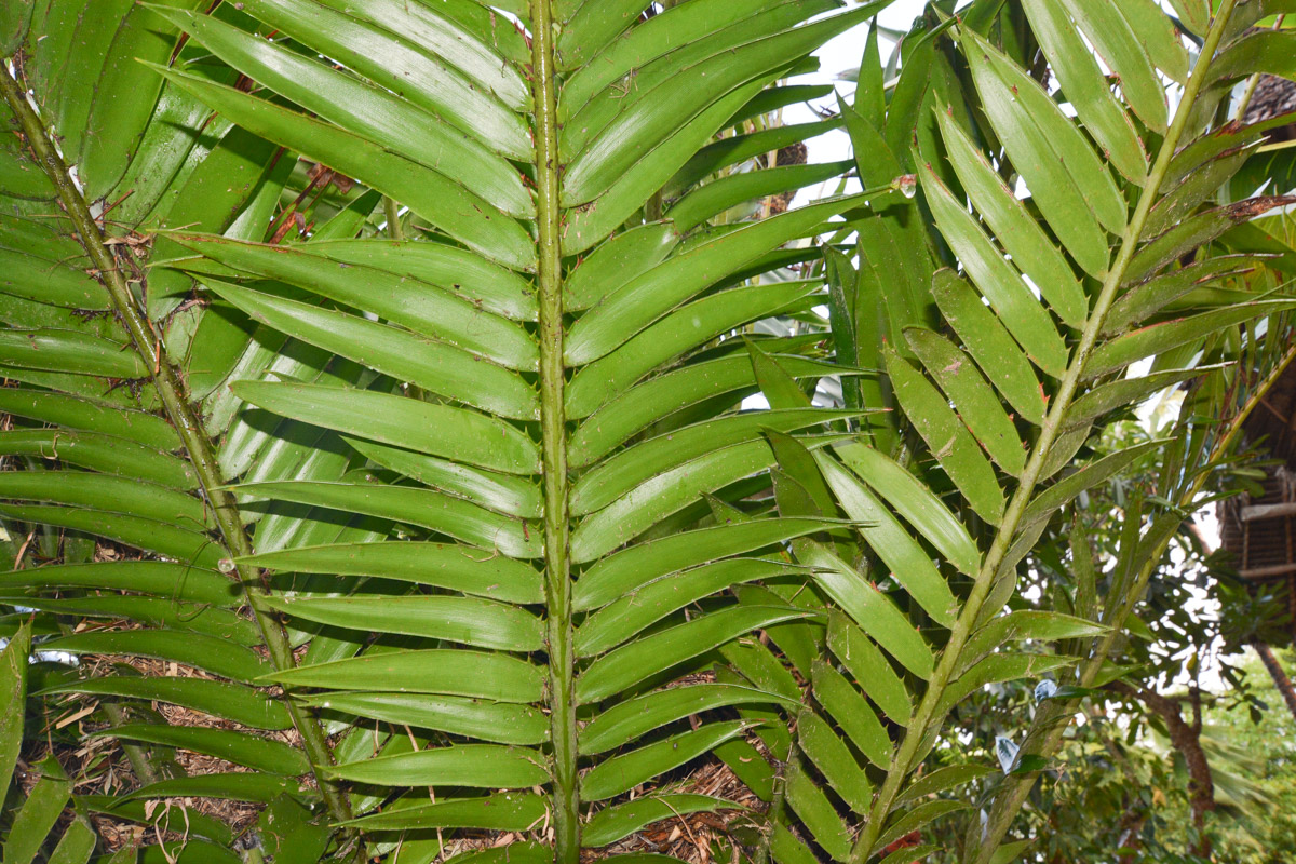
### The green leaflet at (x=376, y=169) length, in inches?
Probably 7.1in.

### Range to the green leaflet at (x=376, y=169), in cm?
It's about 41.6cm away.

